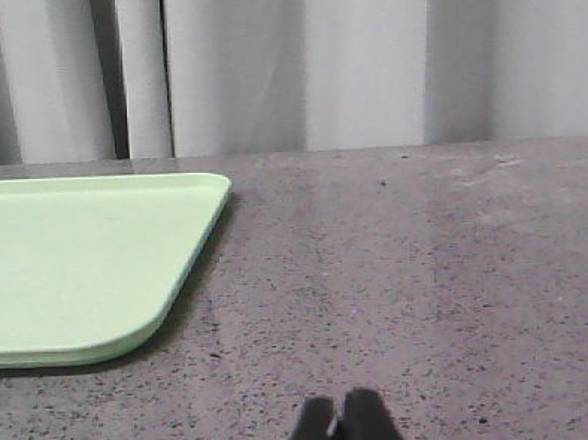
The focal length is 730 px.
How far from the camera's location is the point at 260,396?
0.30 m

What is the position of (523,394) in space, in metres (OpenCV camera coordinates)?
(0.091, 0.069, 0.285)

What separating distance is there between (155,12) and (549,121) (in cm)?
35.8

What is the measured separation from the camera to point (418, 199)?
51.4 centimetres

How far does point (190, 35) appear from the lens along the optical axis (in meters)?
0.64

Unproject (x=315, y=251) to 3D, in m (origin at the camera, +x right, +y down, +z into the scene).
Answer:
(0.013, 0.019, 0.441)

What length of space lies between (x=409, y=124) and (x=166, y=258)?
11.91 inches

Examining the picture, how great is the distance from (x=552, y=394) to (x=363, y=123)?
418 mm

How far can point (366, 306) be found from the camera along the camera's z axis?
0.37 meters

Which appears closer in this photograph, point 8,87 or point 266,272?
point 266,272

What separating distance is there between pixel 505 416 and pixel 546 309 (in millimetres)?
92

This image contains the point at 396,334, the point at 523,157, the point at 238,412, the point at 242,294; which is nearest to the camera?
the point at 238,412

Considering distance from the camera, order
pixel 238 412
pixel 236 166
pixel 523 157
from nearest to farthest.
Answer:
pixel 238 412 < pixel 523 157 < pixel 236 166

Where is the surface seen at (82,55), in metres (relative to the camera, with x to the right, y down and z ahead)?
(-0.184, -0.143, 0.667)

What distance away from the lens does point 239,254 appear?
1.463 feet

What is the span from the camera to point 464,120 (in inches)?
26.09

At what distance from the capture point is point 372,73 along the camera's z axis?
65.1cm

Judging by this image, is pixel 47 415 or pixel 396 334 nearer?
pixel 47 415

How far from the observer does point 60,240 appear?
19.10 inches

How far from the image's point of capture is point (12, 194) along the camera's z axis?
58.7cm

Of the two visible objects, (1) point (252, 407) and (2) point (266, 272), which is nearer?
(1) point (252, 407)

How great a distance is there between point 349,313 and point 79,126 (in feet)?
1.35

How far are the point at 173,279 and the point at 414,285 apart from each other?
0.413 ft
